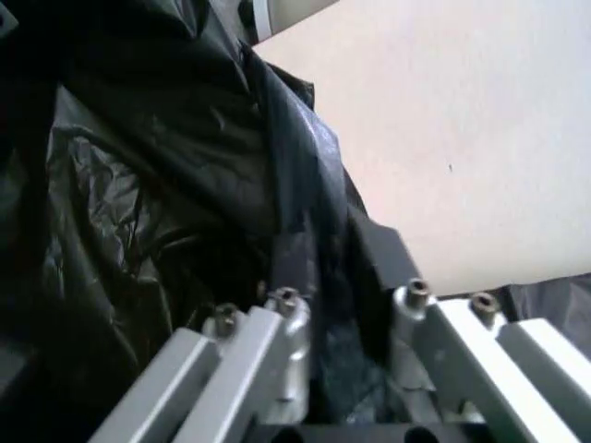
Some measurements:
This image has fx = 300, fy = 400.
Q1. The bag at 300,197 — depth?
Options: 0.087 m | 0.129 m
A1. 0.129 m

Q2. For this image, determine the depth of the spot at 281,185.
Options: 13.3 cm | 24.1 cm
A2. 13.3 cm

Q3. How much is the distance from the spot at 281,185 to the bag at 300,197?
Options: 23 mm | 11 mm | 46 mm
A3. 11 mm

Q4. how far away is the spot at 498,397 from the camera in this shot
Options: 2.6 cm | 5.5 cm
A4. 5.5 cm

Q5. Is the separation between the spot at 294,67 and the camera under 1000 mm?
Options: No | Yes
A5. Yes

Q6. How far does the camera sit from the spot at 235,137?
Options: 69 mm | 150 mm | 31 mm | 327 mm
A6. 150 mm

